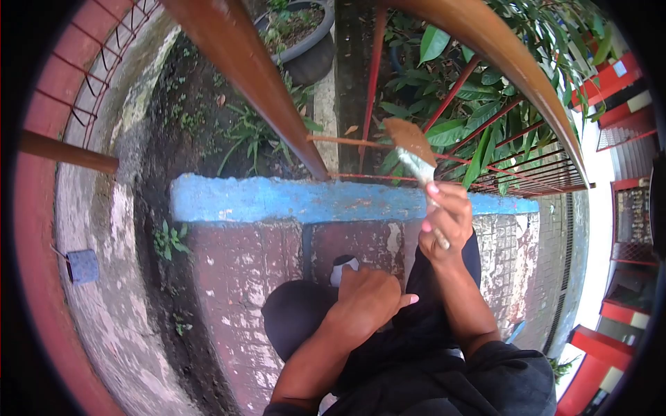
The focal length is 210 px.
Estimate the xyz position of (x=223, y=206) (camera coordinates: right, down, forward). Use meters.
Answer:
(-0.327, -0.001, 0.533)

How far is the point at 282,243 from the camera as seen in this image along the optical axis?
565mm

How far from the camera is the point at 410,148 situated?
283 mm

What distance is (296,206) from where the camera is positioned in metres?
0.609

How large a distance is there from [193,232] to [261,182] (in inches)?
10.83

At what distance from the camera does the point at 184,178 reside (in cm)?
49.1

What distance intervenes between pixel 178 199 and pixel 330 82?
950 mm

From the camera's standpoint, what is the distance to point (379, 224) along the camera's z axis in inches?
29.51

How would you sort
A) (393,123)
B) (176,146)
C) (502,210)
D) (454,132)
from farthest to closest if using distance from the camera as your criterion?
(502,210) → (176,146) → (454,132) → (393,123)

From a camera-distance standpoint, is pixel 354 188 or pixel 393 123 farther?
pixel 354 188

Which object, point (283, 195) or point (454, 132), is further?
point (283, 195)

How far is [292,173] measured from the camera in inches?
41.09

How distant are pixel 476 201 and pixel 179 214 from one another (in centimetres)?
129.7

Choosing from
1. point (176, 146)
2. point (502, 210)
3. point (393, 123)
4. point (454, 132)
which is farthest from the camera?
point (502, 210)

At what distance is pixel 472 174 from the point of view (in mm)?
368

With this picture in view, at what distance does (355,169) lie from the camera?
1239 mm

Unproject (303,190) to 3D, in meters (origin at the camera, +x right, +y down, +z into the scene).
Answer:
(-0.110, -0.047, 0.625)

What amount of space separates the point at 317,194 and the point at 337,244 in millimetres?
212

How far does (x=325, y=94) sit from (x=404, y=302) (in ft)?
3.474

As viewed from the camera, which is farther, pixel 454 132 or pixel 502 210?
pixel 502 210

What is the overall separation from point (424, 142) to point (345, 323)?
11.29 inches

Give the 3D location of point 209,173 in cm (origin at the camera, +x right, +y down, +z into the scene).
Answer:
(-47.2, -11.9, 65.6)

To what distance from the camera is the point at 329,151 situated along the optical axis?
1.001 meters
